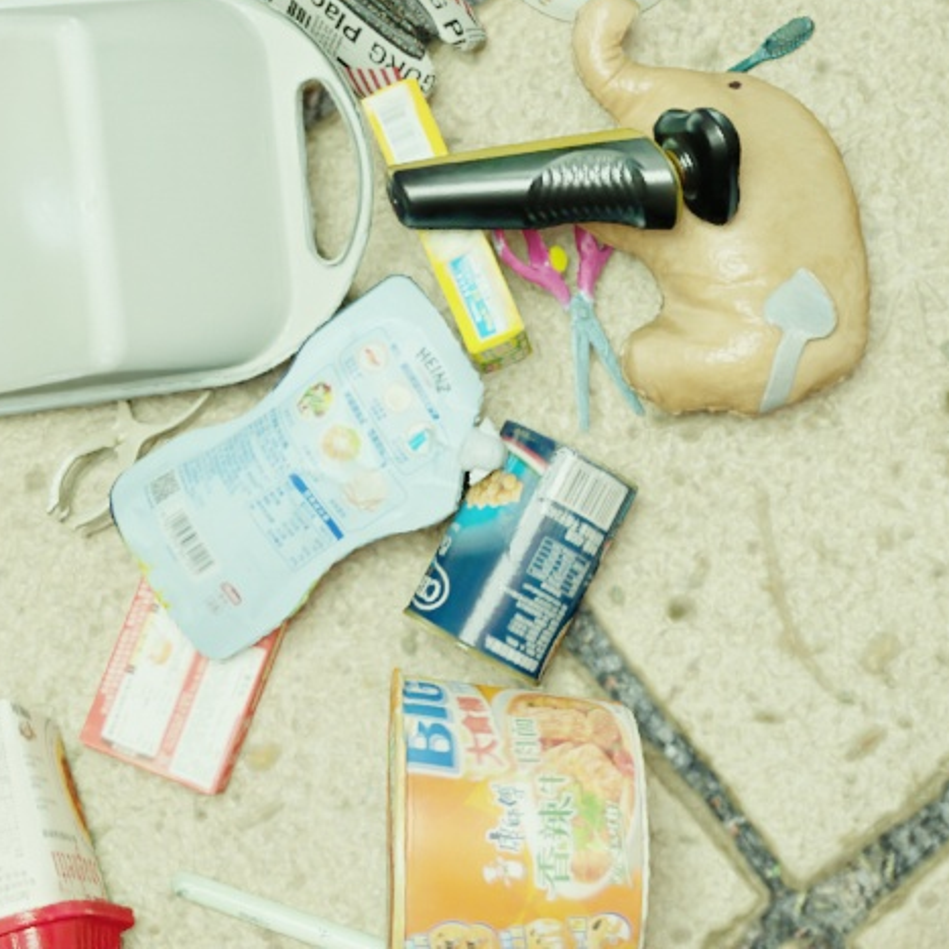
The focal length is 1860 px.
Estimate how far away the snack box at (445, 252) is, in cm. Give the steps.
Endpoints: (387, 86), (505, 364)
Actual size ≈ 15.2 cm
Size in the image = √((505 - 387)² + (364 - 86)²) = 302 px
Depth = focal length · actual size / size in the image = 1860 · 15.2 / 302 = 93.6 cm
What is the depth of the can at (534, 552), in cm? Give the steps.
Endpoints: (572, 448), (471, 650)
Actual size ≈ 11.0 cm
Size in the image = √((572 - 471)² + (650 - 448)²) = 226 px
Depth = focal length · actual size / size in the image = 1860 · 11.0 / 226 = 90.5 cm
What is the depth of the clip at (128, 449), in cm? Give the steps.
Endpoints: (200, 392), (77, 536)
Actual size ≈ 9.8 cm
Size in the image = √((200 - 77)² + (536 - 392)²) = 189 px
Depth = focal length · actual size / size in the image = 1860 · 9.8 / 189 = 96.4 cm
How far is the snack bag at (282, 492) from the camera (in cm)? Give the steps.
Endpoints: (154, 592), (467, 359)
Actual size ≈ 18.9 cm
Size in the image = √((467 - 154)² + (592 - 359)²) = 390 px
Depth = focal length · actual size / size in the image = 1860 · 18.9 / 390 = 90.1 cm
